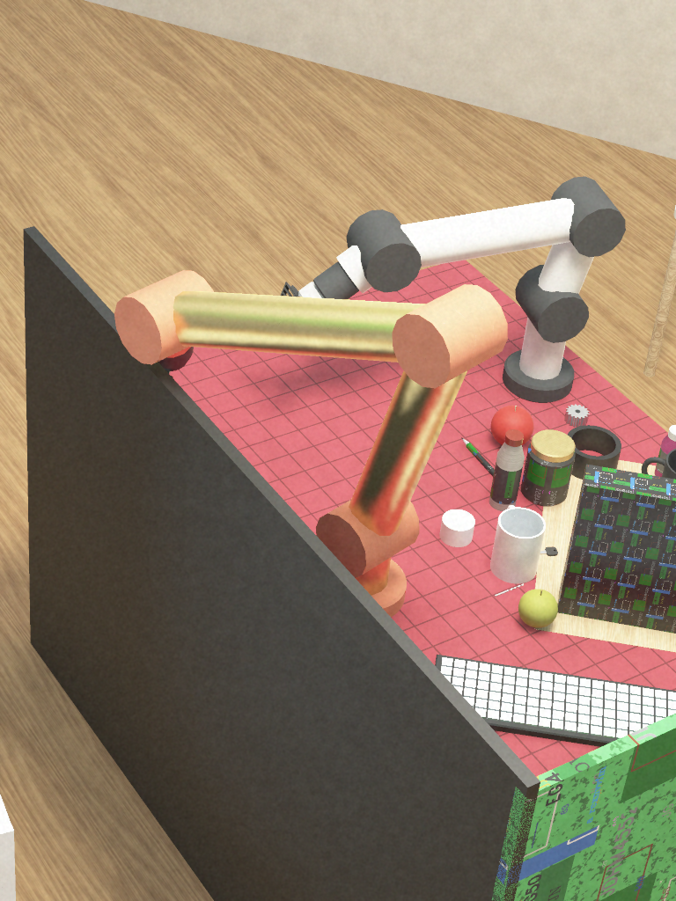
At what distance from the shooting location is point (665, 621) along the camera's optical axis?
119.31 inches

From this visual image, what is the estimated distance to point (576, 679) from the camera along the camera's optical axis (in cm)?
292.0

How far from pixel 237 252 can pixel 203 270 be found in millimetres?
123

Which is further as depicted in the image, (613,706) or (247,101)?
(247,101)

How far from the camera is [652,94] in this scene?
5.459 m

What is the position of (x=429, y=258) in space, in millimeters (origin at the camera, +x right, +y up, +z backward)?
(152, 321, -3238)

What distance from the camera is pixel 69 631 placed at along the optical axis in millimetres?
3596

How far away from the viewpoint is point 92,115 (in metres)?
5.454

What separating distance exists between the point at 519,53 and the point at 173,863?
294.3cm

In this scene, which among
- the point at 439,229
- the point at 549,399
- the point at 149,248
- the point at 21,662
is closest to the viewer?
the point at 439,229

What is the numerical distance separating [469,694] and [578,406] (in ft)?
2.509

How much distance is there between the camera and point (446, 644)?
298.0 centimetres

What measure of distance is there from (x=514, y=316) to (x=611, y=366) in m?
1.068

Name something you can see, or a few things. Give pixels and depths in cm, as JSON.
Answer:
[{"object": "pen", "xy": [479, 457], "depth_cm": 333.6}]

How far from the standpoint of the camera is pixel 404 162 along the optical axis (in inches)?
212.61

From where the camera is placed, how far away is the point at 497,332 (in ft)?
8.667

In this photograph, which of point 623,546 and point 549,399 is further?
point 549,399

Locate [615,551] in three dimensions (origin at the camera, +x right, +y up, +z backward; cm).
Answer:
(42.3, -15.4, -296.1)
